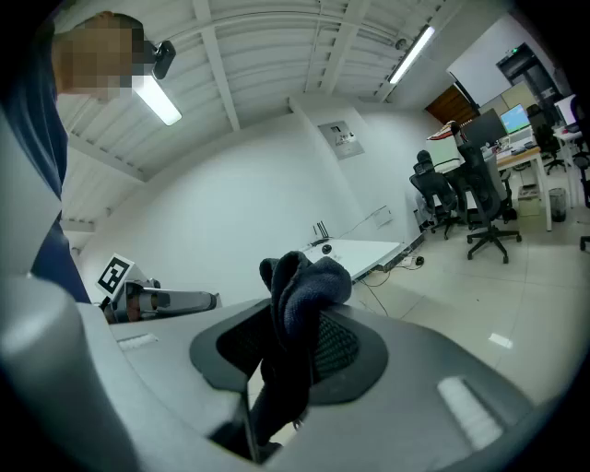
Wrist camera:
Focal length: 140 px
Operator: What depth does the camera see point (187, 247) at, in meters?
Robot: 1.57 meters
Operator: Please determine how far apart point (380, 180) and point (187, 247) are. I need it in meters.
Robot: 2.72 meters
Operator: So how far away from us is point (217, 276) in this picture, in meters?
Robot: 1.59 meters
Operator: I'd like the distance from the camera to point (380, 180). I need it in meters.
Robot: 1.64 meters
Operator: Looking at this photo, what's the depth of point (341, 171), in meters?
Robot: 1.59 meters
